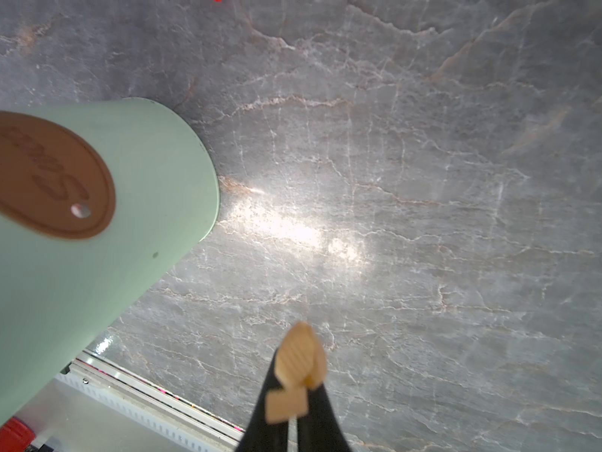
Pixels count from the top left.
dist the surface at column 380, row 57 to the surface at column 500, row 258 in mm? Answer: 122 millimeters.
dist the surface at column 228, row 118 to the surface at column 167, row 406 in mm? Answer: 378 millimeters.
dist the surface at column 154, row 268 to the surface at column 49, row 231 in mm? Answer: 53 millimeters.
From this vantage point, how far off is the surface at column 154, row 268 in mm? Answer: 130 millimeters.
